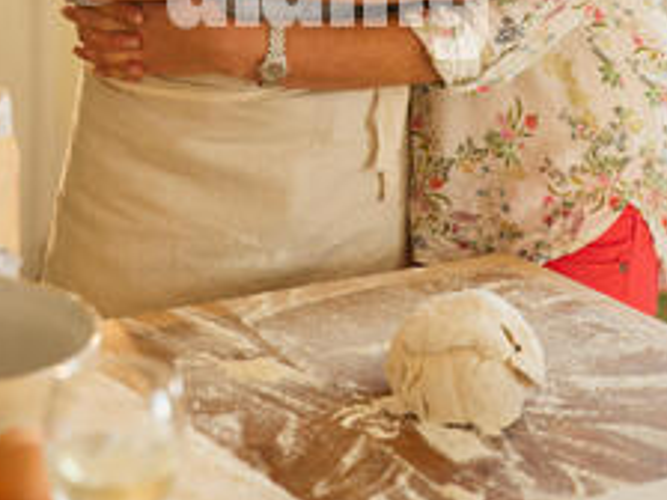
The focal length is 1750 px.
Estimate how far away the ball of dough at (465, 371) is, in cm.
145.9
